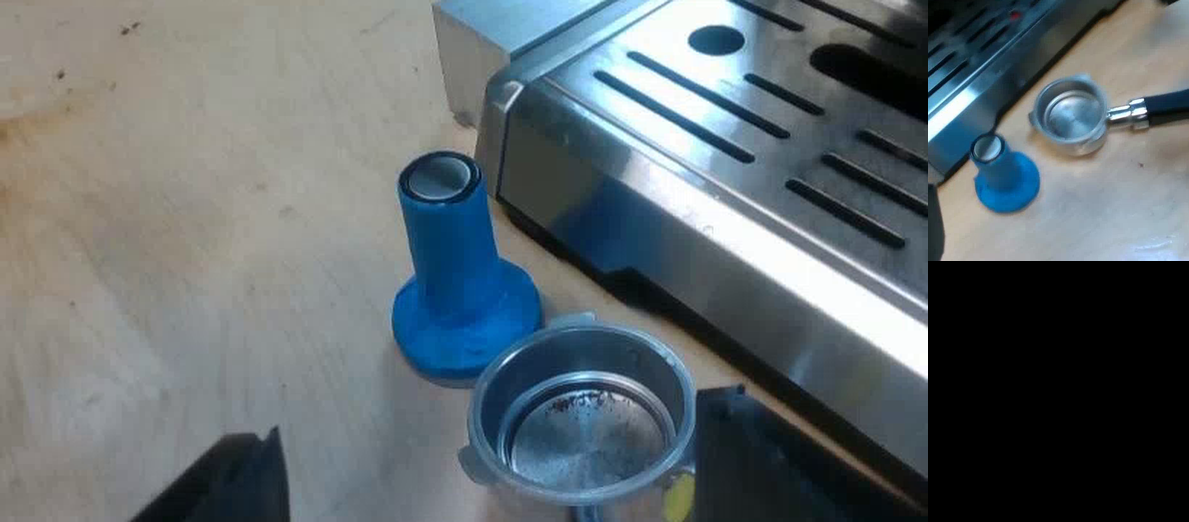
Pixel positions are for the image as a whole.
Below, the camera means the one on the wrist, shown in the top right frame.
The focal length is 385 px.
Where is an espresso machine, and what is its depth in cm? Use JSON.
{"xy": [977, 41], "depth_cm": 32.4}
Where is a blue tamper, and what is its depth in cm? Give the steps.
Location: (1006, 178)
Endpoints: (975, 176), (1037, 168)
Size in the image = sqrt((1037 - 975)**2 + (176 - 168)**2) = 63 px
Actual size ~ 4.8 cm
Distance = focal length * actual size / size in the image = 385 * 4.8 / 63 = 29.3 cm
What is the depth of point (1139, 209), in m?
0.297
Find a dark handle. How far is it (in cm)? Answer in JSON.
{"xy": [1187, 101], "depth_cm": 31.2}
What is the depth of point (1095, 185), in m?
0.310
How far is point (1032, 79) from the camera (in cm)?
36.9
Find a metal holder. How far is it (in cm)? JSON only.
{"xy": [1073, 113], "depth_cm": 32.2}
